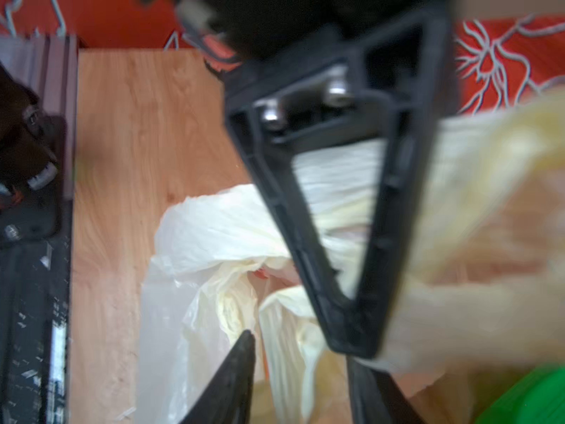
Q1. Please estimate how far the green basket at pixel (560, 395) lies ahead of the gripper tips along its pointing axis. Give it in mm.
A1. 70mm

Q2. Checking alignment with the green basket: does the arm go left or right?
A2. Right

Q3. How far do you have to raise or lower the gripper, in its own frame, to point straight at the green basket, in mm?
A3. 169mm down

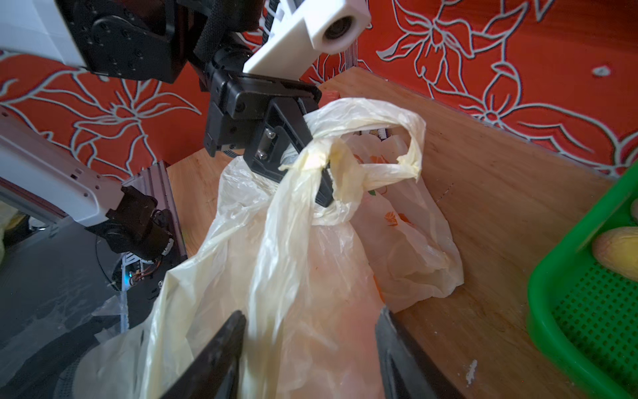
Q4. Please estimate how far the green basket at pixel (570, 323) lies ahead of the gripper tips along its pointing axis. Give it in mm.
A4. 128mm

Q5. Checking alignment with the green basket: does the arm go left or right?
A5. Right

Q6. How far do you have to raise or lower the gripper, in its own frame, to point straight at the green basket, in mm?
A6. 178mm down

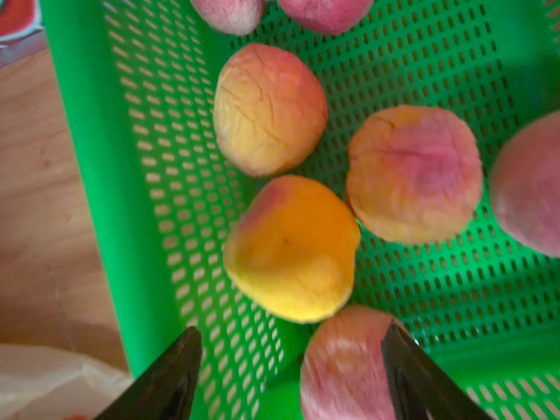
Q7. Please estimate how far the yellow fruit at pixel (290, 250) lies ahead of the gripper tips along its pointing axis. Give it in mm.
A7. 26mm

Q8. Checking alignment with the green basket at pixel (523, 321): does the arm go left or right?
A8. Right

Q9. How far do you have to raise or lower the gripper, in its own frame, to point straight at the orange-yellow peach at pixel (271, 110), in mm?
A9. 75mm up

